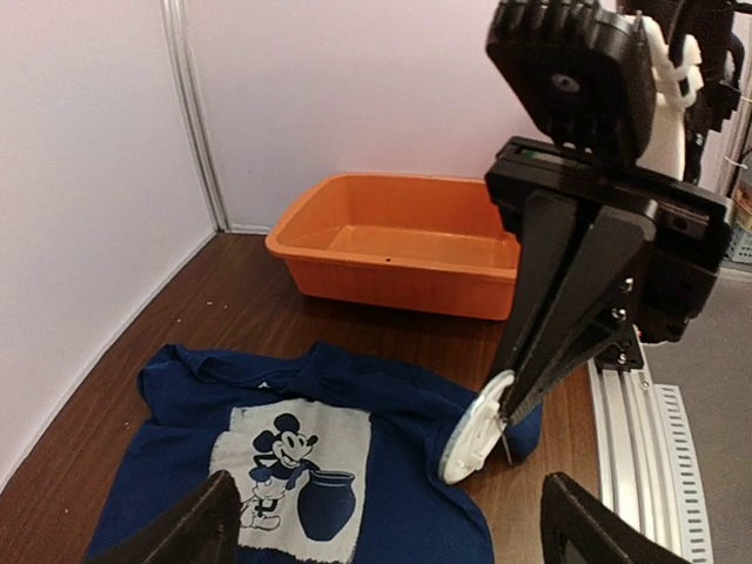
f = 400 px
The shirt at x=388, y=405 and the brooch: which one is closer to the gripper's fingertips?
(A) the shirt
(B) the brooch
B
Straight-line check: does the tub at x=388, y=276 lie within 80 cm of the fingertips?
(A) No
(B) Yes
B
